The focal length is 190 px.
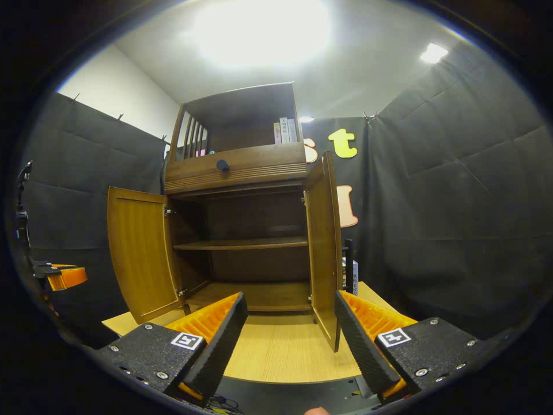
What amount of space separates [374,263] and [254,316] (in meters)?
0.829

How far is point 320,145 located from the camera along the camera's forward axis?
1.362m

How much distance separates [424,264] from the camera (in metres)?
0.623

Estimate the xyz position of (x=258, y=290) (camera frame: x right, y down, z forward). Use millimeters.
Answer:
(-91, 439, 785)

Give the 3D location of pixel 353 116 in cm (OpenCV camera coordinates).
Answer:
(67.0, -93.6, 136.2)

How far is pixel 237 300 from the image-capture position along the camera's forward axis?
0.131 meters

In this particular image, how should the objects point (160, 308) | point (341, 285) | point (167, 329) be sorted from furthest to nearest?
point (160, 308)
point (341, 285)
point (167, 329)

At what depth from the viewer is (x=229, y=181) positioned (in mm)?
604

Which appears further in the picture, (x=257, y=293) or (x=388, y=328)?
(x=257, y=293)

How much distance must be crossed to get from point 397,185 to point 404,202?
132mm

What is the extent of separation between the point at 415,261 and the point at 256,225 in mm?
850

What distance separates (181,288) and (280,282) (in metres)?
0.501

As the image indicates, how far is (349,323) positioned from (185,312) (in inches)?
30.79

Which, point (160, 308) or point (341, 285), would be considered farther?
point (160, 308)

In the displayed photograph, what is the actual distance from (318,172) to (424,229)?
70.8cm

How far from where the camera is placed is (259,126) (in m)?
0.997

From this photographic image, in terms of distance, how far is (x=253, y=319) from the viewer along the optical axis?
0.614 metres

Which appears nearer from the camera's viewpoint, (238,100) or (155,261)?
(155,261)

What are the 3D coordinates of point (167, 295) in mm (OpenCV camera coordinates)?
(-419, 370, 537)

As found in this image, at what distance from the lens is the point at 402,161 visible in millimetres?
859

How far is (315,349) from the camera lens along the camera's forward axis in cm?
38.5

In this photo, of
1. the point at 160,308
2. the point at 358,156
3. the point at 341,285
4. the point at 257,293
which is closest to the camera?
the point at 341,285

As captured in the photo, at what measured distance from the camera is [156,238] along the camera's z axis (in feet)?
1.839
